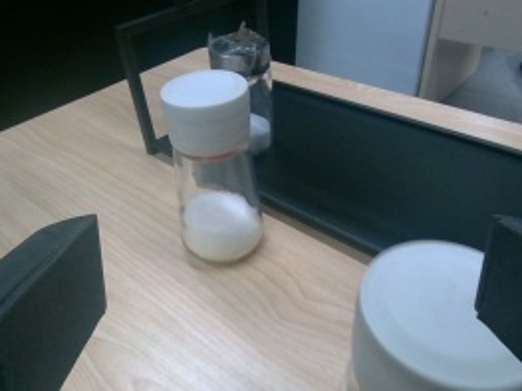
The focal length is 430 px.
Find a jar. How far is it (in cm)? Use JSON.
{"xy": [207, 94], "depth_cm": 30.7}
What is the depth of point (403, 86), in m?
1.799
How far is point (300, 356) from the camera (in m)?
0.282
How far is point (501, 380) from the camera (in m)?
0.135
